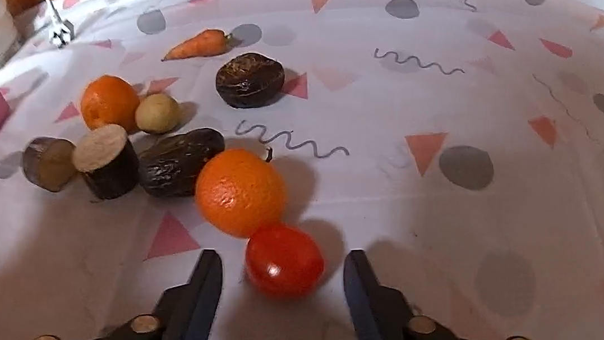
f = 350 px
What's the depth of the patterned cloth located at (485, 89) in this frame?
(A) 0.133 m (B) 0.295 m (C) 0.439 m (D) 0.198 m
D
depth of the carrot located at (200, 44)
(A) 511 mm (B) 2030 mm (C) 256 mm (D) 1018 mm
C
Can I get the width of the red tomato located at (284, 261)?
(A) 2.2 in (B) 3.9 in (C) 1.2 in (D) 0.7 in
C
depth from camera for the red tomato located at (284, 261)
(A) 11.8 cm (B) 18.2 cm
A
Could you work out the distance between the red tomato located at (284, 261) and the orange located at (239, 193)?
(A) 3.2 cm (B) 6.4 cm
A
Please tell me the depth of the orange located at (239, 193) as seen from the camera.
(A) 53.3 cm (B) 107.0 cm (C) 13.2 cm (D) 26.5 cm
C
